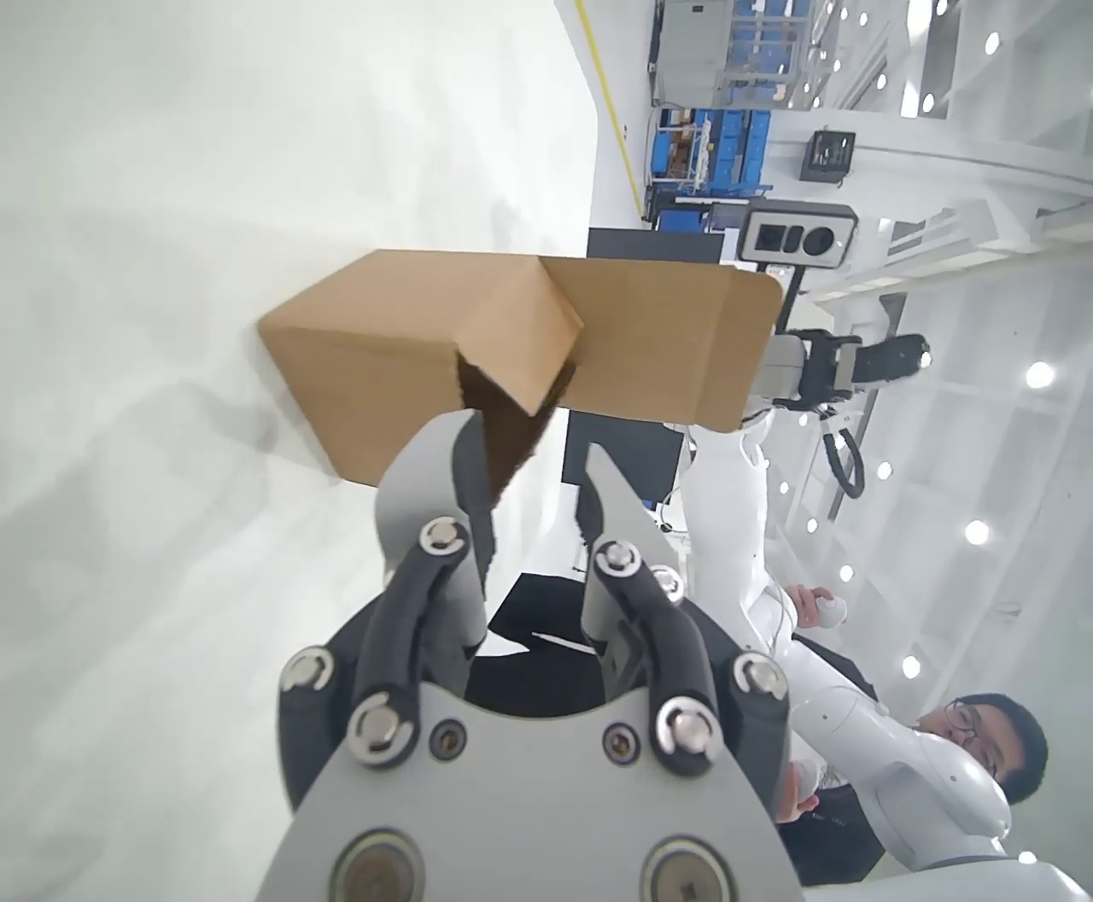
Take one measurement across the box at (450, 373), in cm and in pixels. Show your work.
Actual span: about 19.3 cm
Endpoints: (277, 365), (749, 387)
Span in the image = sqrt((749 - 277)^2 + (387 - 365)^2) = 473 px
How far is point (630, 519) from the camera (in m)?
0.10
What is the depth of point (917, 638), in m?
5.32
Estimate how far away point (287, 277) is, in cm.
15.3
